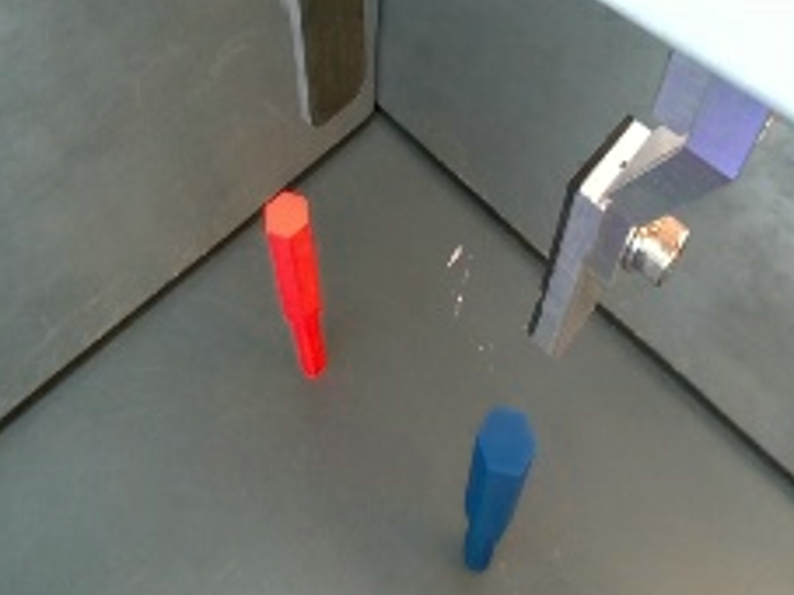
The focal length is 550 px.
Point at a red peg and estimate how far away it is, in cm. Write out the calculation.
Position in the image: (299, 285)
Opposite edges: (283, 194), (311, 377)
Size in pixels = √((311 − 283)² + (377 − 194)²) = 185 px
Physical size ≈ 10.0 cm
Distance from the camera = focal length × physical size / size in pixels = 550 × 10.0 / 185 = 29.7 cm
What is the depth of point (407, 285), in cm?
36.6
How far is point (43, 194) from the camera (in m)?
0.32
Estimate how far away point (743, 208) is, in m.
0.31
